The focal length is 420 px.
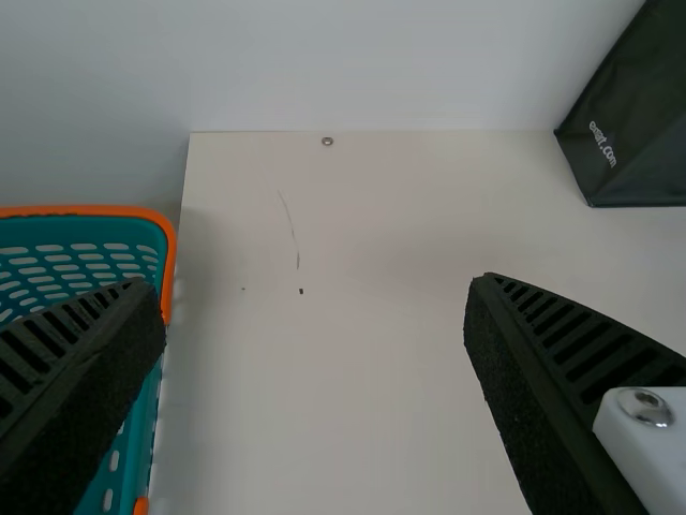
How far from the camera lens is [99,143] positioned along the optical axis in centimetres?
51.4

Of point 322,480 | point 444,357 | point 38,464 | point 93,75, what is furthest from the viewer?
point 93,75

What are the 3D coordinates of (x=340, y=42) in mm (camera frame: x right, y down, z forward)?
(-3, -216, 431)

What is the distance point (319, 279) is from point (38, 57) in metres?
0.36

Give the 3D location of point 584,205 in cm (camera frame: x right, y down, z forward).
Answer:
(29.6, -5.5, 50.8)

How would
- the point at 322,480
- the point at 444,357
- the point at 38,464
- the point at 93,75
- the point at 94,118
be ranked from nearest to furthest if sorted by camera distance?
the point at 38,464 < the point at 322,480 < the point at 444,357 < the point at 93,75 < the point at 94,118

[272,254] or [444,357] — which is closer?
[444,357]

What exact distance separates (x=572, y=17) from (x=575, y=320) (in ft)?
1.54

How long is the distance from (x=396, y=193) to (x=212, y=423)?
0.31 m

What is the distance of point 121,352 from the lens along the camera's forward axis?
0.09 meters

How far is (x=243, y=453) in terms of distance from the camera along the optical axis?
1.135 feet

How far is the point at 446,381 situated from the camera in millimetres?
389

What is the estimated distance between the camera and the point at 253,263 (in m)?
0.43

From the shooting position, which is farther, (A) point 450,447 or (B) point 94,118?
(B) point 94,118

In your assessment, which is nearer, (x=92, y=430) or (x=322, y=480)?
(x=92, y=430)

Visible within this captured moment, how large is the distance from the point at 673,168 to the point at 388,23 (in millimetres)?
356

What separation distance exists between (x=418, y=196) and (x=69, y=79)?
0.40 m

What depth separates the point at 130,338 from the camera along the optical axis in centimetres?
9.6

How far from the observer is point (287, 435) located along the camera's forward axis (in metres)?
0.35

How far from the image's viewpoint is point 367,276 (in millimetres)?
437

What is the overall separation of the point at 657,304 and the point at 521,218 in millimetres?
168

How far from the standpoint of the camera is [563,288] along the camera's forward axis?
0.45 meters

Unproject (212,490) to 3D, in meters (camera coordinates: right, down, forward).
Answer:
(-0.104, 0.191, 0.331)
